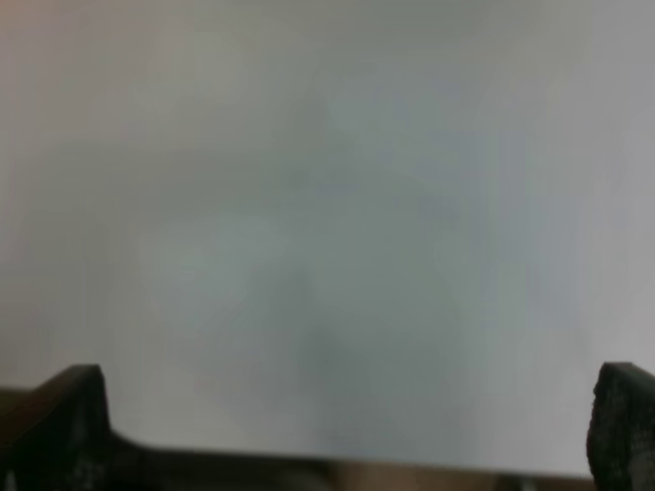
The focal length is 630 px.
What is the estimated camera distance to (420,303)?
32.4 centimetres

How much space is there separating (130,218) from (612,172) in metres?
0.249

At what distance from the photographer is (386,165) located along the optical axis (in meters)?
0.328

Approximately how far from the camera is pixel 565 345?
0.320m

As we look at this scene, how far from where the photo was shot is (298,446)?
1.064ft

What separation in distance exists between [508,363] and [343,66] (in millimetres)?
174

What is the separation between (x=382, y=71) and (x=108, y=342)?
0.201 meters

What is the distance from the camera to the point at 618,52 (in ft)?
1.060

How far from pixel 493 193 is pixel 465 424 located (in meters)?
0.118

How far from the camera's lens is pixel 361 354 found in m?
0.325

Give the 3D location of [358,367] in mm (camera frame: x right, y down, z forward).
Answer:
(16, 63, 324)

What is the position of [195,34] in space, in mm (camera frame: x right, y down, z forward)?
(-69, -111, 335)

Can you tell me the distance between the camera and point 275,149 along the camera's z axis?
0.332 meters

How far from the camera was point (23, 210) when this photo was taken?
337 millimetres

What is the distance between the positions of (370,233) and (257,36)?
11.8 centimetres

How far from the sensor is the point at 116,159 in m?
0.336

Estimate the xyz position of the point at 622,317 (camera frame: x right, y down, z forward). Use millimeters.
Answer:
(148, 36, 320)

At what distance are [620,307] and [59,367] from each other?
0.287m
